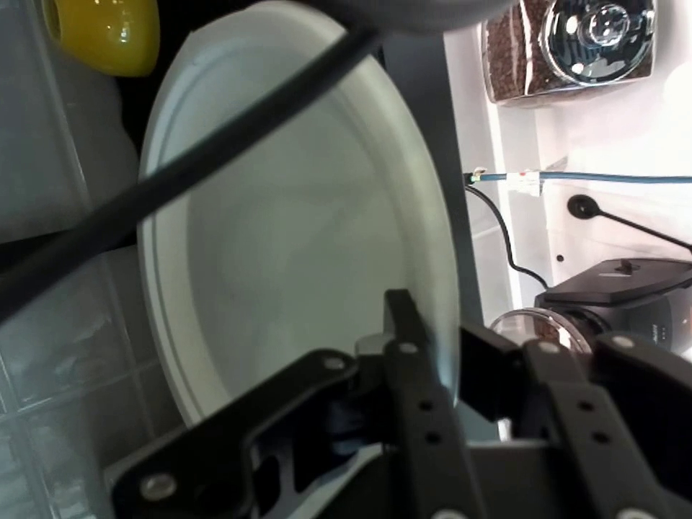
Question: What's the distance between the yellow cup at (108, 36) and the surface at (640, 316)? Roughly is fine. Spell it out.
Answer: six hundred forty-five millimetres

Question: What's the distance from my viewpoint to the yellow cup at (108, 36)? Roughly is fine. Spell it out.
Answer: three hundred eighty-six millimetres

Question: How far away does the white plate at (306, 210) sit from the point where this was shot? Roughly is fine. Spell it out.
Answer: two hundred twenty-one millimetres

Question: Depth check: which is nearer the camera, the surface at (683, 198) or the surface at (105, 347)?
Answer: the surface at (105, 347)

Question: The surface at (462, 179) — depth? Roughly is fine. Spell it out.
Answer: two hundred eighty millimetres

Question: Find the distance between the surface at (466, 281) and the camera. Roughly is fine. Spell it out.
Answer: two hundred eighty-five millimetres

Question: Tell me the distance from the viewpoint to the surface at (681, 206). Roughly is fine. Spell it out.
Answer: seven hundred sixty-seven millimetres

